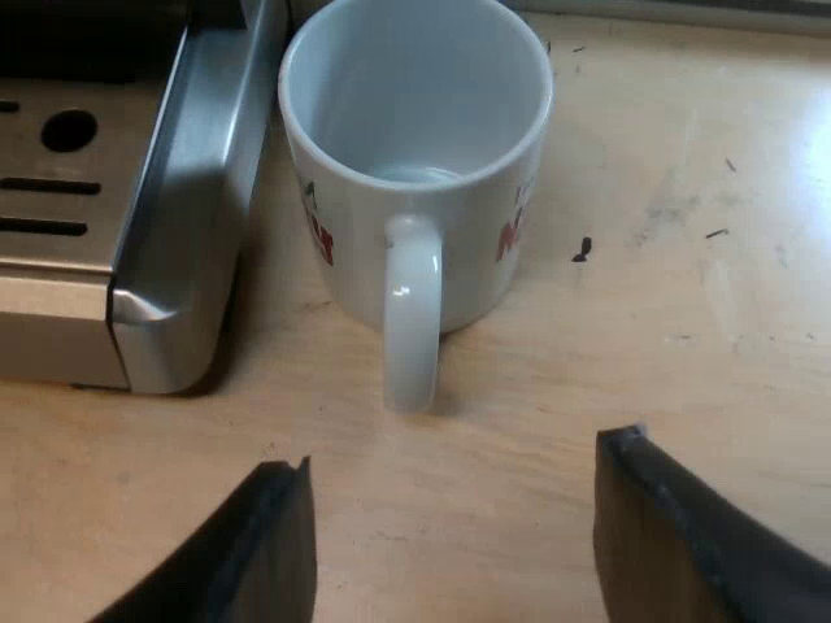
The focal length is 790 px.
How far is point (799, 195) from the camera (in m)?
0.338
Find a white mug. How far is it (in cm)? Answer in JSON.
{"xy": [416, 130], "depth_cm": 30.4}
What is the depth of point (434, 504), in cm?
27.8
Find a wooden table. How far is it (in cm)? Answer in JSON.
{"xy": [701, 260], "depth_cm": 32.4}
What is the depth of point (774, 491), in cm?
28.2
